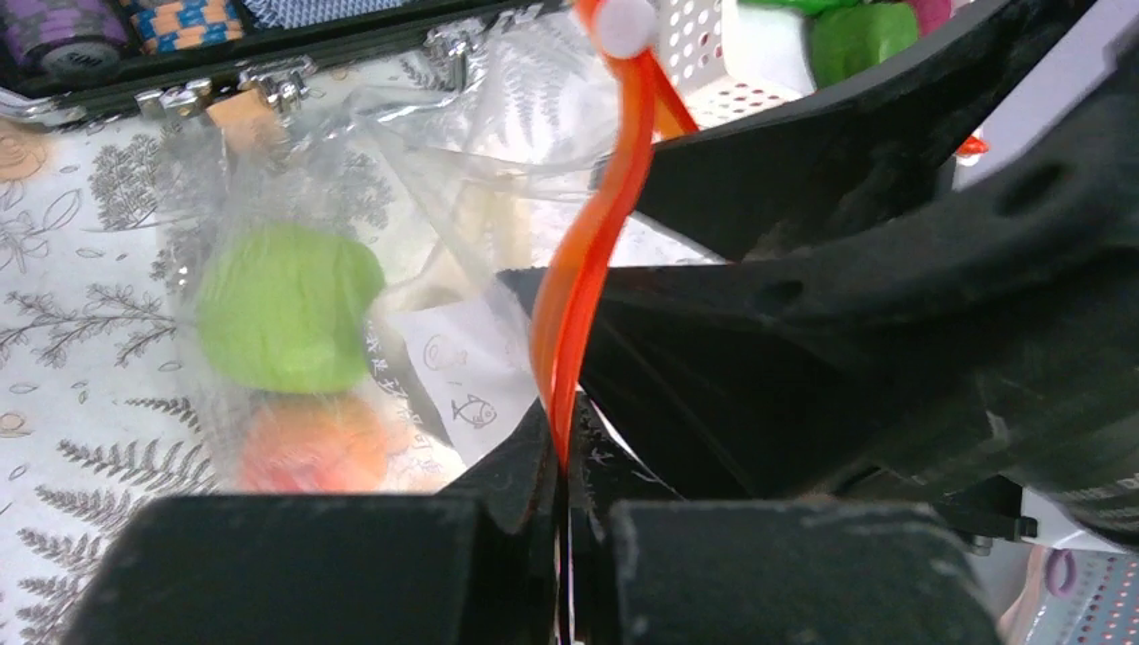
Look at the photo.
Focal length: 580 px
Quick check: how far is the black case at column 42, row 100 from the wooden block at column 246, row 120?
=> 7.0 cm
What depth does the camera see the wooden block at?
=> 26.4 cm
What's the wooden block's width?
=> 2.4 cm
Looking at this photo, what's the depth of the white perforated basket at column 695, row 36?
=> 37.3 cm
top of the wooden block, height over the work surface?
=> 2.6 cm
